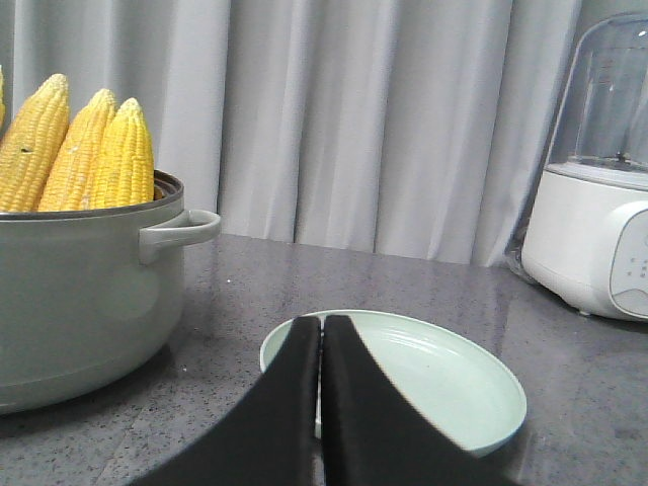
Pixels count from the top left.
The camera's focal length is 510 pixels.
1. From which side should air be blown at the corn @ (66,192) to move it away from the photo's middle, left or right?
Right.
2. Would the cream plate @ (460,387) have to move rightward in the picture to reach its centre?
No.
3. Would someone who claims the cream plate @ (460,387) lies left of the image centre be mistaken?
Yes.
